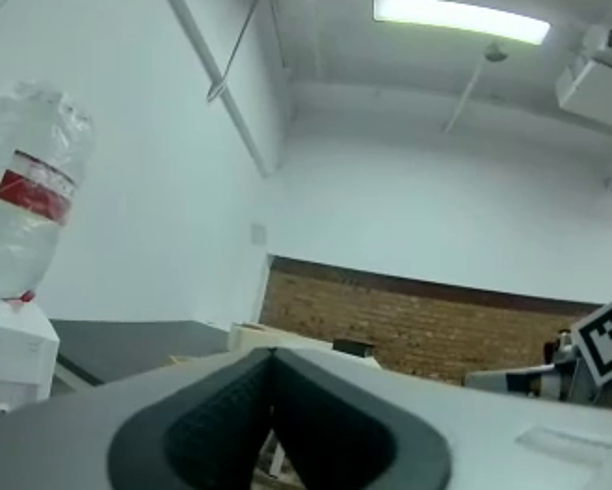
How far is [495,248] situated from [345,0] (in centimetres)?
245.2

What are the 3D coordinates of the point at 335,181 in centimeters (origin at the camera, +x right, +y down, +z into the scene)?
(29.4, -60.7, 267.5)

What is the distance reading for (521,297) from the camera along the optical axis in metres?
2.379

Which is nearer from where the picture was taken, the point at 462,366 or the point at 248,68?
the point at 248,68

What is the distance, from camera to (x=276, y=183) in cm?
269.4

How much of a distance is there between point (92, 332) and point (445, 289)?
2.622 metres

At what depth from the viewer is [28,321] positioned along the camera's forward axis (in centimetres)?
39.7

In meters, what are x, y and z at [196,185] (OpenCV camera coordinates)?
(-0.608, -0.329, 1.461)

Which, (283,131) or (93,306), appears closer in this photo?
(93,306)

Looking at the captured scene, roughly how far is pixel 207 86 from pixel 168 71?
0.349 m

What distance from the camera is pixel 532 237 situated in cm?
237.4

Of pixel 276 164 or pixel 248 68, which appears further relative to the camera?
pixel 276 164

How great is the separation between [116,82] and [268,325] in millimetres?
2254

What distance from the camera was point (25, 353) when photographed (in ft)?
1.153

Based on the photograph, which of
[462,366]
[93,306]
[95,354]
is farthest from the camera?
[462,366]

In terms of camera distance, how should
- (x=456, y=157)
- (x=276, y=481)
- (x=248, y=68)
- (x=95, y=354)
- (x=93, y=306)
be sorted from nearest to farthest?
(x=95, y=354) < (x=93, y=306) < (x=276, y=481) < (x=248, y=68) < (x=456, y=157)

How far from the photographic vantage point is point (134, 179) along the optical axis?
99.3 cm

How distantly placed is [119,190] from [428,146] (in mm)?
2752

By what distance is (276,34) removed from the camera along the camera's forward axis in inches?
77.41

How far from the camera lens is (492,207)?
8.122ft

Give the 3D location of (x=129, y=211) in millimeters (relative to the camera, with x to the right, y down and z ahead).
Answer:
(-713, -127, 999)

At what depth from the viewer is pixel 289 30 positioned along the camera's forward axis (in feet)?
6.627

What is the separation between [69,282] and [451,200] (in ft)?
9.349
